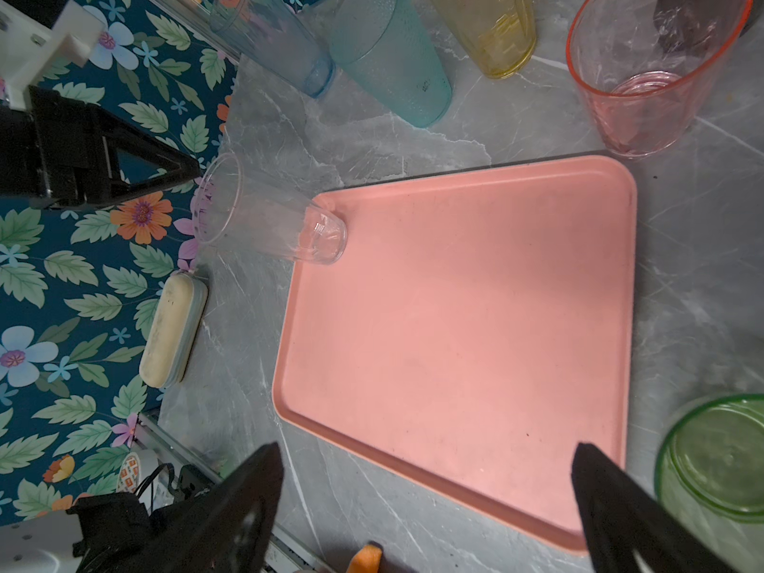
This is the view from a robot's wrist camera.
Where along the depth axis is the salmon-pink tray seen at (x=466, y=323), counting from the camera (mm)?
It's 296mm away.
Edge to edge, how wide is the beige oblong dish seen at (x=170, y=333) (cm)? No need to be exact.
I'd estimate 7cm.
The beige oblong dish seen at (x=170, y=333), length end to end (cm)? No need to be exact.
About 19cm, I think.
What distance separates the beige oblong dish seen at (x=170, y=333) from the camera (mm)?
Around 531mm.
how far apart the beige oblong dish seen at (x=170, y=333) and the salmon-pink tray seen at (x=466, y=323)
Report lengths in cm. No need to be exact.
Straight line: 51cm.
